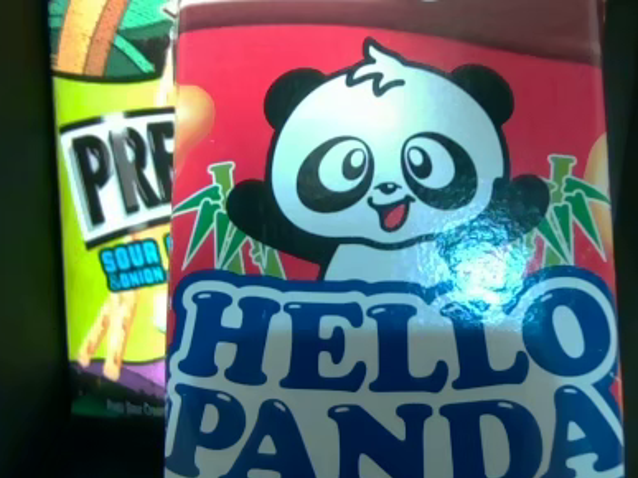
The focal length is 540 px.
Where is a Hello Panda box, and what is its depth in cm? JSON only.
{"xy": [393, 454], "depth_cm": 5.9}
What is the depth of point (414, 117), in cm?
6.4
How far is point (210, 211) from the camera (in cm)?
6.4
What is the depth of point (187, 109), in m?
0.07
